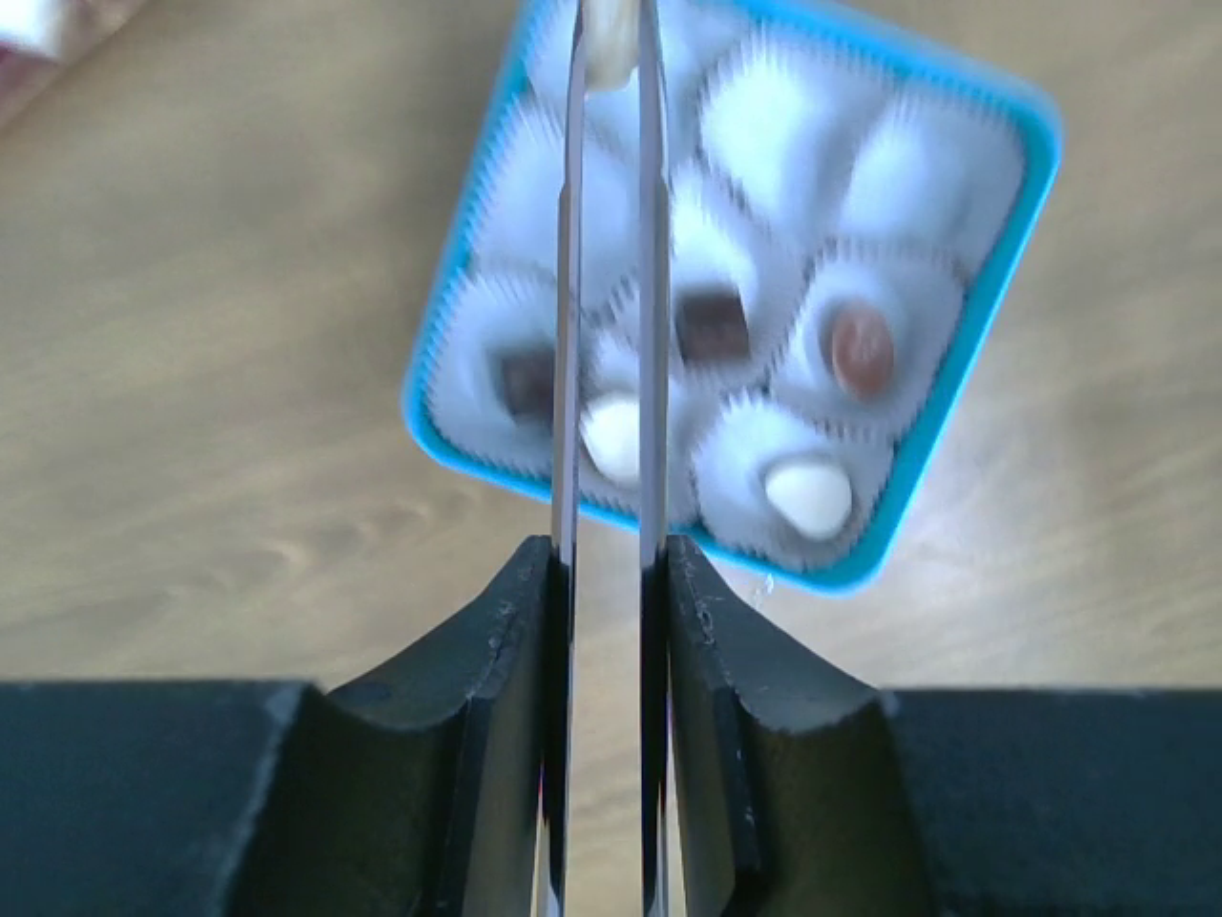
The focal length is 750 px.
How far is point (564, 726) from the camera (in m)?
0.122
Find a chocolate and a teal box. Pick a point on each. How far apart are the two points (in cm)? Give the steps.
Chocolate: pixel (711, 319), depth ≈ 29.3 cm
Teal box: pixel (913, 58), depth ≈ 25.1 cm
Gap in the image plane ≈ 10.3 cm
Depth gap = 29.3 - 25.1 = 4.2 cm
Total distance = √(gap in the image plane² + depth gap²) = √(10.3² + 4.2²) = 11.1 cm
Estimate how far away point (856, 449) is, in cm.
30.3
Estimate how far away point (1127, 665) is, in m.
0.348
